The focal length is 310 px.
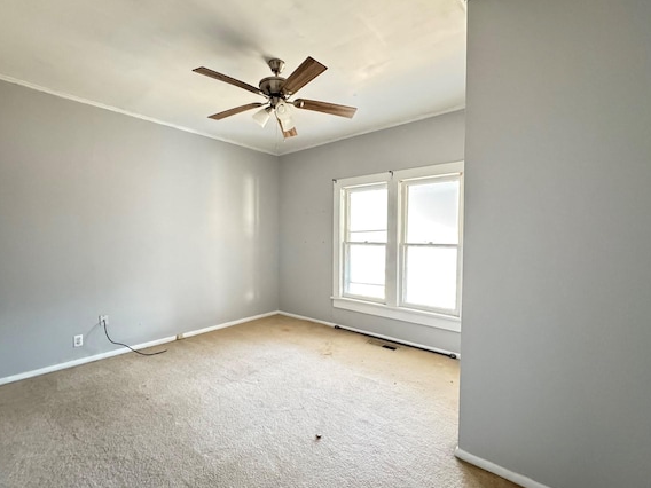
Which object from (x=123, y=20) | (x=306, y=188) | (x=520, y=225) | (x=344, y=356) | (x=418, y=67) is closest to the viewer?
(x=520, y=225)

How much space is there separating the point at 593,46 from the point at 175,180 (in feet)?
12.9

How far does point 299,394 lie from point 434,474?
1.20 m

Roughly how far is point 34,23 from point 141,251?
221cm

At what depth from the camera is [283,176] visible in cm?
513

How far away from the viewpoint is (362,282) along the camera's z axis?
14.4ft

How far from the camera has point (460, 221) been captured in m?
3.46

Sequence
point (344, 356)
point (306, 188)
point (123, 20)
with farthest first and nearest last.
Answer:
1. point (306, 188)
2. point (344, 356)
3. point (123, 20)

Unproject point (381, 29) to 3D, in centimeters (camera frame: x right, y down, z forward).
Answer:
(37, -144, 213)

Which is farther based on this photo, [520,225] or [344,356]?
[344,356]

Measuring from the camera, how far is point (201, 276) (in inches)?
164

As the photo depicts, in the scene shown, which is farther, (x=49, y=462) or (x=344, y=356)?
(x=344, y=356)

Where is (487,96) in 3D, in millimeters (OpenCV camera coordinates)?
(904, -822, 1783)

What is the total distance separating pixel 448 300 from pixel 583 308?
6.99 feet

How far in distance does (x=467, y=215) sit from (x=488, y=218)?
4.7 inches

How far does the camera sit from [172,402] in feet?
7.91

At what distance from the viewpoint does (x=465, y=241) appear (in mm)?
1856

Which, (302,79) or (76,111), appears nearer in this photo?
(302,79)

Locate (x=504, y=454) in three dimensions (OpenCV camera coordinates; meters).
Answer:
(0.99, 1.16, 1.71)

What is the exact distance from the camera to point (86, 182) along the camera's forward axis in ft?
10.2

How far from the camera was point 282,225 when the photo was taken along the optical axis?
5.17 metres

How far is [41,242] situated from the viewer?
2.83m

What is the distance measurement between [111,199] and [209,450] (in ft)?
9.13
